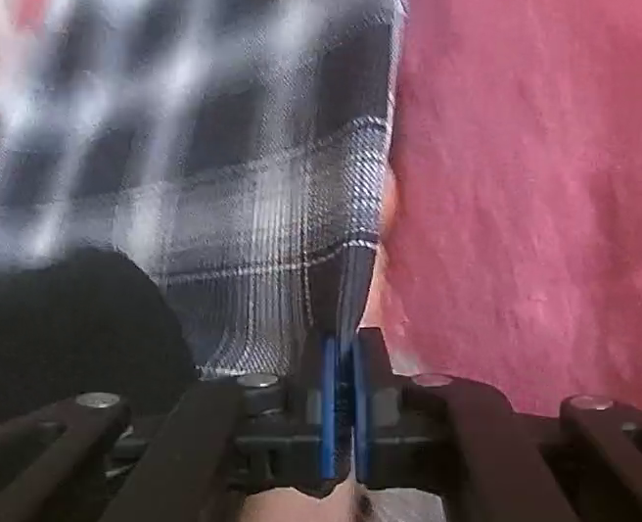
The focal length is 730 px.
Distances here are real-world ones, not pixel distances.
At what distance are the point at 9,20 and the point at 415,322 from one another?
1.265ft

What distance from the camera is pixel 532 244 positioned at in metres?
0.20

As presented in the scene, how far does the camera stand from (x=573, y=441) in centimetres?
8.3

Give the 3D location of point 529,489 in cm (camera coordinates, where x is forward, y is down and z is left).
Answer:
(7.0, 2.3, -2.1)

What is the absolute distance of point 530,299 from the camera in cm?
19.8

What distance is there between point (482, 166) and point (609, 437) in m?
0.14

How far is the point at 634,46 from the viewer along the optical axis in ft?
0.63

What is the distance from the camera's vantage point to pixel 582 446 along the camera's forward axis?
0.08 metres

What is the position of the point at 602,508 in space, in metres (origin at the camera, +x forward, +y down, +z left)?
(0.073, 0.028, -0.031)

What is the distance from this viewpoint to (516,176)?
8.16 inches

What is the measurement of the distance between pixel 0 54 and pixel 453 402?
0.46 meters

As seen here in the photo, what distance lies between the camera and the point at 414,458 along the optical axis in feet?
0.31

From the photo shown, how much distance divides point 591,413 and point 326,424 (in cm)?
3.6

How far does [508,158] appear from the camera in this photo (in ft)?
0.69

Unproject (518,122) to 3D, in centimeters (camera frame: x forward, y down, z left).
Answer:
(21.0, -4.1, -5.9)

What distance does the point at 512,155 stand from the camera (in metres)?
0.21
